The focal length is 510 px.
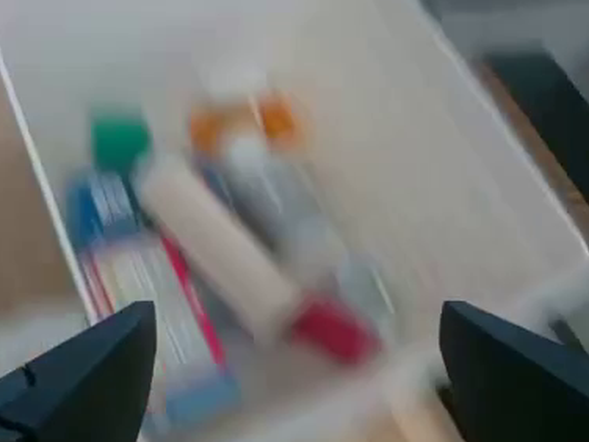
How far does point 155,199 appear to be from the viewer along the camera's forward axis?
1.393ft

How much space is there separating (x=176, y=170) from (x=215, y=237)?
72 millimetres

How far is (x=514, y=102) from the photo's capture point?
2.16 meters

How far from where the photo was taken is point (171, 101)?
0.53m

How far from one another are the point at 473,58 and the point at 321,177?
1.95m

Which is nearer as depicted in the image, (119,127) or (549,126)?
(119,127)

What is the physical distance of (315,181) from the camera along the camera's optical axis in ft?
1.75

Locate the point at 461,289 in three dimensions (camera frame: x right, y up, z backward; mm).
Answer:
(129, -53, -400)

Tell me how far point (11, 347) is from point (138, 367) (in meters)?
0.33

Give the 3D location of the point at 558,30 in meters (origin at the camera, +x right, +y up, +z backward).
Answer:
(1.256, 0.906, -2.532)

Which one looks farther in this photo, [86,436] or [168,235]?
[168,235]

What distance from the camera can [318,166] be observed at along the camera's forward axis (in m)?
0.53

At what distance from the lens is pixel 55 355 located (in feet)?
0.25

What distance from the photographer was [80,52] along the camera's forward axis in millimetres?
440

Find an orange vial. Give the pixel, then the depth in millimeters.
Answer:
(240,119), 532 millimeters

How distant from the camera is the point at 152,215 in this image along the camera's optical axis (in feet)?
1.37

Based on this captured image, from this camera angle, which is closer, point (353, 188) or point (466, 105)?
point (466, 105)

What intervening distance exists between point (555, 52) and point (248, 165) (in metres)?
2.39
